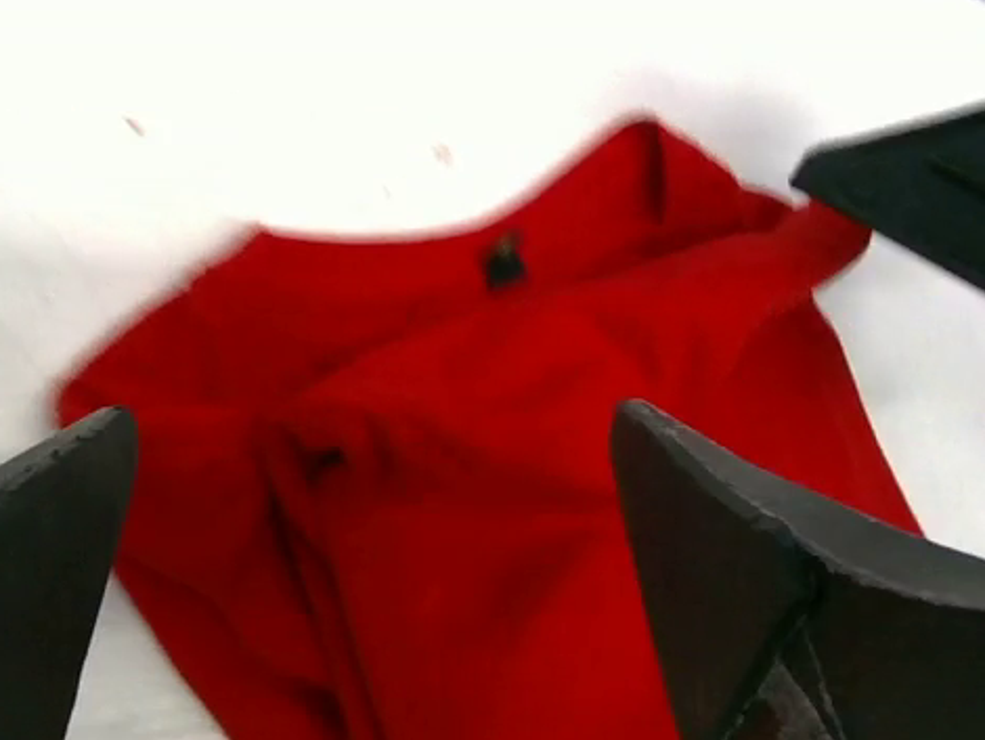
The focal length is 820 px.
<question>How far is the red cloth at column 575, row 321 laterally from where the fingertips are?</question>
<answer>5.1 centimeters right</answer>
